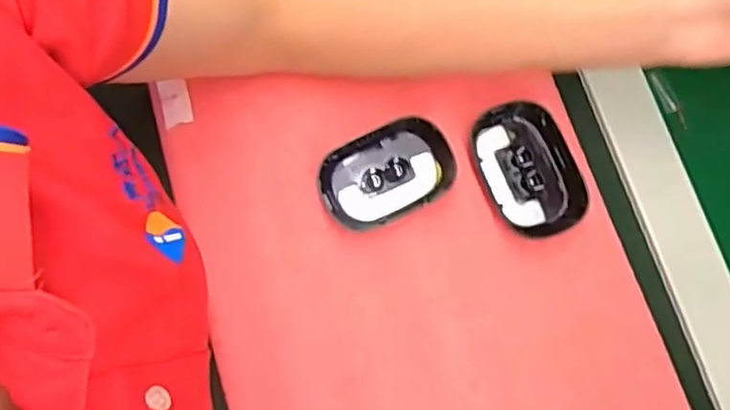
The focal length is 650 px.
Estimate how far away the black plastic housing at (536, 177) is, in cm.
43.3
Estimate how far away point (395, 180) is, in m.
0.42
